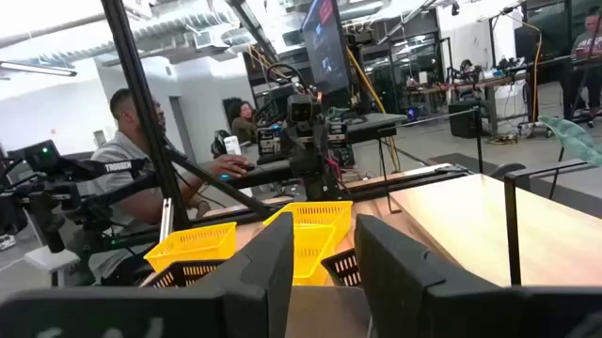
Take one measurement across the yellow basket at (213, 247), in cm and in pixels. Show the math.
Actual span ≈ 16.4 cm
Edges: (145, 256), (234, 239)
Span in pixels = √((234 − 145)² + (256 − 239)²) = 91 px
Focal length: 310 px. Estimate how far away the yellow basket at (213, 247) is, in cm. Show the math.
Distance from the camera = focal length × actual span / span in pixels = 310 × 16.4 / 91 = 55.9 cm
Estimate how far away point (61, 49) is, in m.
3.778
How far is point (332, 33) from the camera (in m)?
1.120
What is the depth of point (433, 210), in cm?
52.3
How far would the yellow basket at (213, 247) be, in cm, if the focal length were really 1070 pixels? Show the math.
Distance from the camera = focal length × actual span / span in pixels = 1070 × 16.4 / 91 = 192.8 cm
